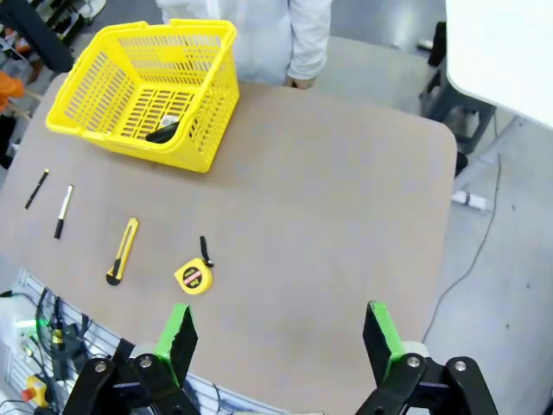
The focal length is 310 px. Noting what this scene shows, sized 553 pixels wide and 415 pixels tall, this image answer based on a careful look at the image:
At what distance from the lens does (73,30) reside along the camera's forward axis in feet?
6.746

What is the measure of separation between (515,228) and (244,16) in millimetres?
1564

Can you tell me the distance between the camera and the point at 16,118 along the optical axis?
6.786 feet

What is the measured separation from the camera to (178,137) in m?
0.409

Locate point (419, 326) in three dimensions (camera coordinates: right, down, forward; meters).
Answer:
(0.244, 0.188, 0.476)

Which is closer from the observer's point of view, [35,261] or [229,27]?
[229,27]

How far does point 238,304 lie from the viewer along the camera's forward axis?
1.745 feet

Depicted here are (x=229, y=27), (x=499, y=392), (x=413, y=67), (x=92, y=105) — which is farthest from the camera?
(x=413, y=67)

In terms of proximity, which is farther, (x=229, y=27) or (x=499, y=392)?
(x=499, y=392)

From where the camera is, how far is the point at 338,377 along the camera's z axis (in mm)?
476

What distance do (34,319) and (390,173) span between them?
1.045m

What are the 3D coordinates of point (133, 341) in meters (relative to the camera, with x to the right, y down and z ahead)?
(-0.283, 0.247, 0.544)

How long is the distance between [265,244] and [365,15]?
1.997 meters

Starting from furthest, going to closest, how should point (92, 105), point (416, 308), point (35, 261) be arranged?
1. point (35, 261)
2. point (92, 105)
3. point (416, 308)

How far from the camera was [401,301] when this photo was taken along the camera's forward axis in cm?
49.1

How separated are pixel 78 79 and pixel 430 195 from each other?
0.735 meters

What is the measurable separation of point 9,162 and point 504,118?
3534 millimetres

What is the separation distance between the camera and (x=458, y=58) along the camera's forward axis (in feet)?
1.964

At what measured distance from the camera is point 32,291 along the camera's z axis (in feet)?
2.533

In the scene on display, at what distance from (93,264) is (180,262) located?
21.9cm

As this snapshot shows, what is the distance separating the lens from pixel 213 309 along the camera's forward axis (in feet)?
1.758

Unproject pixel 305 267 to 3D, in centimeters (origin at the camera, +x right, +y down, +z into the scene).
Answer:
(4.9, 8.8, 53.1)

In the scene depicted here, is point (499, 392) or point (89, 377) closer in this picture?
point (89, 377)
